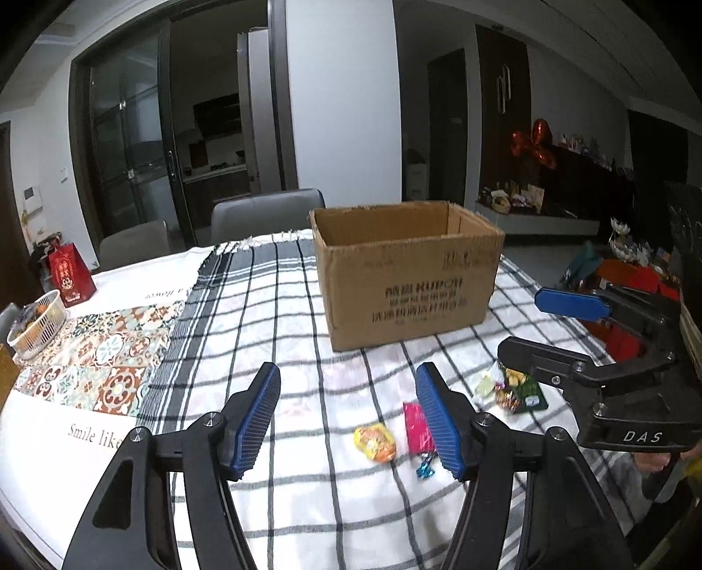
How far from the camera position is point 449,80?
2.13 metres

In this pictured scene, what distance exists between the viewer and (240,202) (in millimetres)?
758

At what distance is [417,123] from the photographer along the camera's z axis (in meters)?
2.99

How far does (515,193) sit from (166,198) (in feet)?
9.74

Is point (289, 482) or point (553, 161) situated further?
point (553, 161)

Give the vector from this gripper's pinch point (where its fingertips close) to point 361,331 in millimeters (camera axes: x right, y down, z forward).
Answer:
(18, 6, 203)

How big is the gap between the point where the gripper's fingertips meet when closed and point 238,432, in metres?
0.07

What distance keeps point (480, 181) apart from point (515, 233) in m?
0.61

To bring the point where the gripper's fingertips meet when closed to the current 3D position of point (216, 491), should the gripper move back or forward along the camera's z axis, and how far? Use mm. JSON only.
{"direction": "back", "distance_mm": 82}

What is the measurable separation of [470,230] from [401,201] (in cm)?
124.8

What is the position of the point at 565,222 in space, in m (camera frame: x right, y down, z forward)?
(2.345, -0.819, 2.118)

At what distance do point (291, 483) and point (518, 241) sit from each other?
2819 millimetres

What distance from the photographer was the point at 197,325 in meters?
0.41

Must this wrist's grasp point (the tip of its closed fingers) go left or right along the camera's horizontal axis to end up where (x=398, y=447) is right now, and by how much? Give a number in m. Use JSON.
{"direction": "right", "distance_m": 0.051}

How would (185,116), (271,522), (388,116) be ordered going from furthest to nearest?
(185,116) > (388,116) > (271,522)

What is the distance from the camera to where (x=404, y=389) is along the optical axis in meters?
0.30

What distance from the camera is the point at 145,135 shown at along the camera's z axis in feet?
3.52

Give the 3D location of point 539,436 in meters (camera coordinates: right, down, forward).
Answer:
(0.065, 0.046, 0.065)

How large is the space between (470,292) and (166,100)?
5.873 ft

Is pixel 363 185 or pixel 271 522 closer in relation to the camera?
pixel 271 522

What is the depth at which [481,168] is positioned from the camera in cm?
214.3

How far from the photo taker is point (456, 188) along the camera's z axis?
2733mm

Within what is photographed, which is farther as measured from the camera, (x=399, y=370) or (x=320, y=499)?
(x=399, y=370)

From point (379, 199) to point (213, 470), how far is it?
5.175 feet

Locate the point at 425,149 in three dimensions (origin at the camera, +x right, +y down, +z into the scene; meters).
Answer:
(1.051, -2.014, 3.147)

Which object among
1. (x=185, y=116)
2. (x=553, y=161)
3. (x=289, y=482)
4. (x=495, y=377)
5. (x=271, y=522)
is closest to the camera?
(x=271, y=522)

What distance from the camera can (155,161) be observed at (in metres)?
1.19
